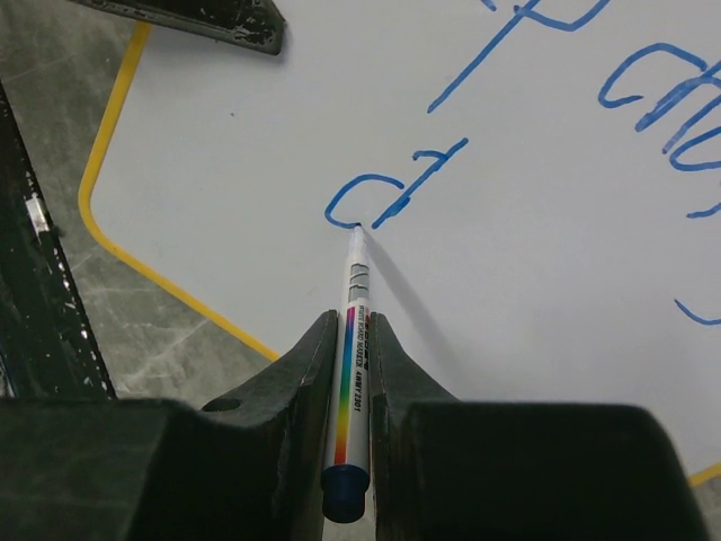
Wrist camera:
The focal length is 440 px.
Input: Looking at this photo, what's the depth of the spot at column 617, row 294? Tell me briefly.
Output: In camera coordinates, the spot at column 617, row 294 has a depth of 19.8 cm.
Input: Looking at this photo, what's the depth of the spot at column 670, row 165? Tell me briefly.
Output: In camera coordinates, the spot at column 670, row 165 has a depth of 17.2 cm.
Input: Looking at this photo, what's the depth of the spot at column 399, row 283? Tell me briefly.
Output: In camera coordinates, the spot at column 399, row 283 has a depth of 21.4 cm.
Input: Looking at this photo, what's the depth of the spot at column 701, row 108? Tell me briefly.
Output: In camera coordinates, the spot at column 701, row 108 has a depth of 16.2 cm.
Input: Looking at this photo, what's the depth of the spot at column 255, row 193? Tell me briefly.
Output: In camera coordinates, the spot at column 255, row 193 has a depth of 20.7 cm.
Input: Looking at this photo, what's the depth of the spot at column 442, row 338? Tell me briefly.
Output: In camera coordinates, the spot at column 442, row 338 has a depth of 22.3 cm.
